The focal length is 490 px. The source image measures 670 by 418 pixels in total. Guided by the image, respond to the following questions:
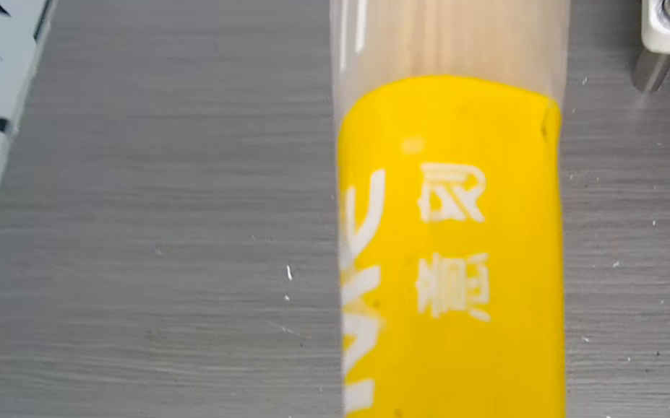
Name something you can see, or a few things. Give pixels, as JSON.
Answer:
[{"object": "long clear spaghetti bag", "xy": [451, 317]}]

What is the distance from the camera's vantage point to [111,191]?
434 mm

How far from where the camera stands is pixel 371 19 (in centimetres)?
9.1

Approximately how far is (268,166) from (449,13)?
33.3 centimetres

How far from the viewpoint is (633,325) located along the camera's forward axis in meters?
0.288

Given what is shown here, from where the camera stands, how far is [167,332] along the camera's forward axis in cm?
37.2

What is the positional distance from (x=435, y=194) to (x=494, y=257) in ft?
0.038

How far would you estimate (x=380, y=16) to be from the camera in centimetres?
9.0

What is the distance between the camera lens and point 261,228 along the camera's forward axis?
389 millimetres

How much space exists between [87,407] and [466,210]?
0.373 meters

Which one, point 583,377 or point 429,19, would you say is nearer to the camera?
point 429,19

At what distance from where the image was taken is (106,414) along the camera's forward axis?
0.358 metres

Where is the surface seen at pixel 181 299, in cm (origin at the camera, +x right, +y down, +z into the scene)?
(-10.7, 6.4, 38.0)

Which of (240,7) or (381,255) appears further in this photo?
(240,7)

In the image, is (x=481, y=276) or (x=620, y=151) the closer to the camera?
(x=481, y=276)

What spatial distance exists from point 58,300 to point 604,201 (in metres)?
0.408

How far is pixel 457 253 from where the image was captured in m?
0.063

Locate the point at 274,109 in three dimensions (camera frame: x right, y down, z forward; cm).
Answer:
(-4.4, -7.4, 43.2)
